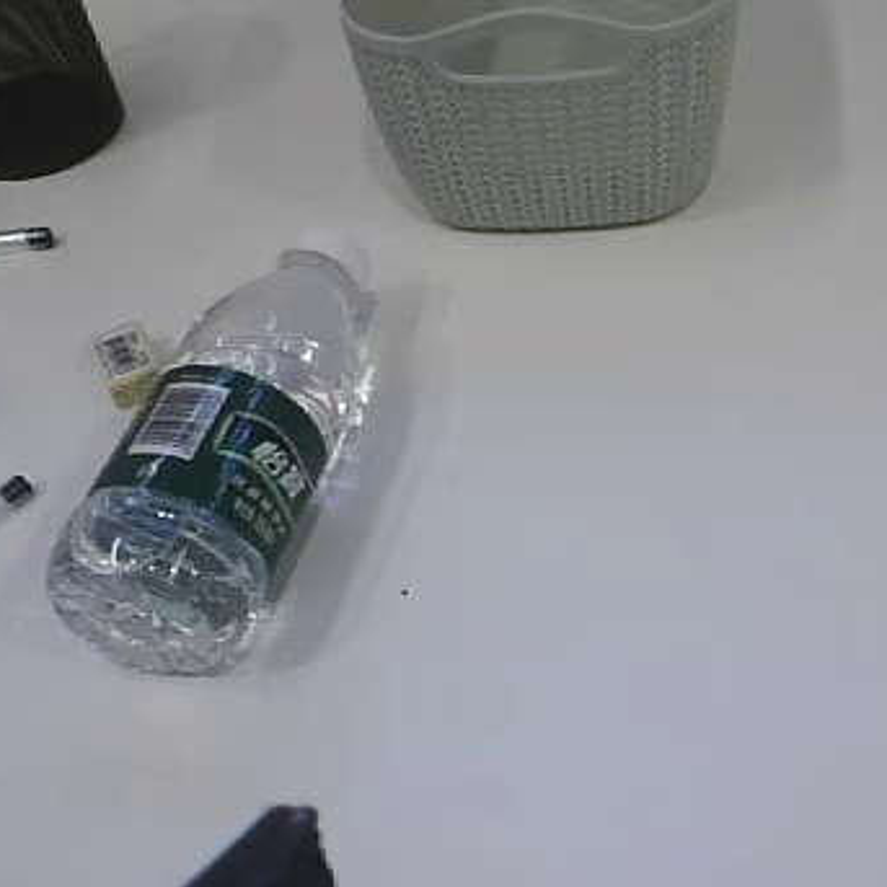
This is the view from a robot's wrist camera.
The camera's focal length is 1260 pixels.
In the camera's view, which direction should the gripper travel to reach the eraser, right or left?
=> left
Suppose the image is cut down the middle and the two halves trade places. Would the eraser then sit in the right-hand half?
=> yes
